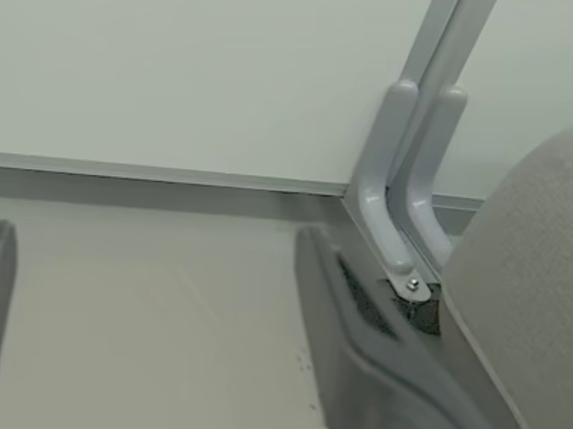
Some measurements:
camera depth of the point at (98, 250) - 83.2 cm.
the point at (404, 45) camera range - 87.2 cm.
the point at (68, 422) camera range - 62.9 cm.
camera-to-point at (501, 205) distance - 71.9 cm.
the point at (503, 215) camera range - 71.1 cm.
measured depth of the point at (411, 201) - 97.4 cm.
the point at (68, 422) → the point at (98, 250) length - 25.4 cm.
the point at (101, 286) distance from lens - 78.4 cm.
